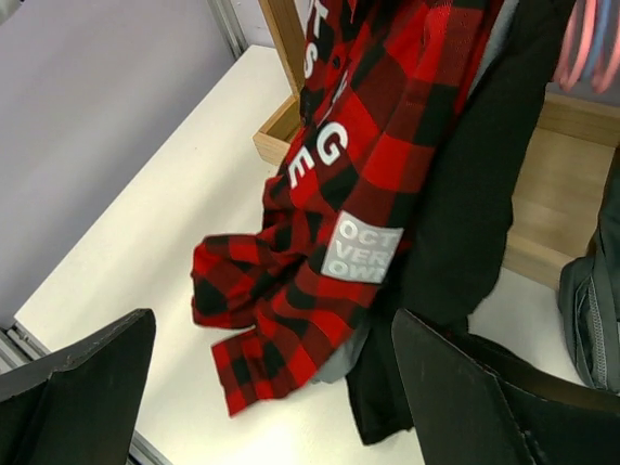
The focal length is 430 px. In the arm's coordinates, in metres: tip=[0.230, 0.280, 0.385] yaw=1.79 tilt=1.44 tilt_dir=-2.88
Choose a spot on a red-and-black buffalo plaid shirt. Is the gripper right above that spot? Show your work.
Red-and-black buffalo plaid shirt: at (392, 64)
Where the gripper would land: (380, 462)
Error right in the picture ≈ 0.067 m
Error up in the picture ≈ 0.204 m
Picture right, in the arm's axes = (cos(yaw), sin(yaw)) = (cos(1.79), sin(1.79)) = (-0.217, 0.976)
Picture up, in the arm's axes = (-sin(yaw), cos(yaw)) = (-0.976, -0.217)
Move = error right × picture right + error up × picture up = 0.067 × (-0.217, 0.976) + 0.204 × (-0.976, -0.217) = (-0.214, 0.021) m
Goal = tip + move = (0.230, 0.280) + (-0.214, 0.021) = (0.016, 0.301) m
Length of the move = √((-0.214)² + 0.021²) = 0.215 m
Lined up (within 0.02 m)? 0.215 ≥ 0.02, so no
